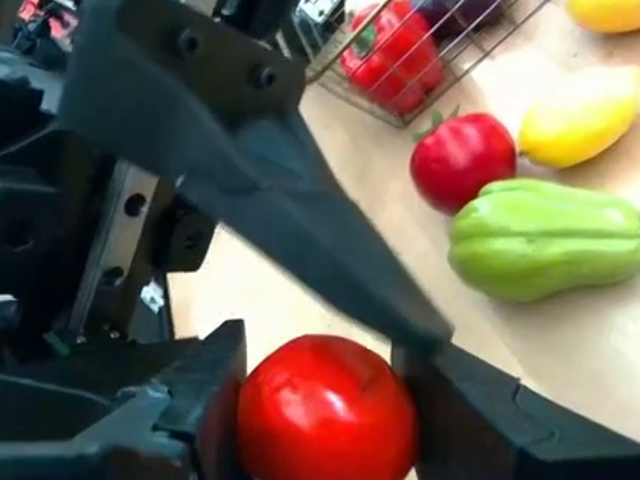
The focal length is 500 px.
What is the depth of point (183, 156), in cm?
9.8
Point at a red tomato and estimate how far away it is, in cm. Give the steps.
Pixel: (460, 154)
Edges: (416, 188), (507, 129)
Apparent span = √((507 - 416)² + (188 - 129)²) = 108 px
True span ≈ 6.9 cm
Distance from the camera = focal length · true span / apparent span = 500 · 6.9 / 108 = 31.9 cm
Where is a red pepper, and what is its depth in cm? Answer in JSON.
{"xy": [396, 52], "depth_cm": 41.0}
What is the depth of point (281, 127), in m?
0.122
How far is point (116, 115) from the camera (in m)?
0.097
